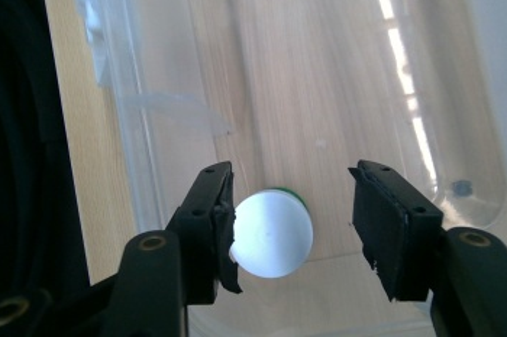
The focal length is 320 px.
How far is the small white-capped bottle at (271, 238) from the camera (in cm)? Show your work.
Real size: about 4.1 cm
Endpoints: (266, 278), (278, 189)
Size in the image = sqrt((278 - 266)^2 + (278 - 189)^2) = 90 px
Depth = focal length * real size / size in the image = 320 * 4.1 / 90 = 14.6 cm
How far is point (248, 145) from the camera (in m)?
0.205
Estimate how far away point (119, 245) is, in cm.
20.9
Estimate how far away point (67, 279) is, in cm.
25.4
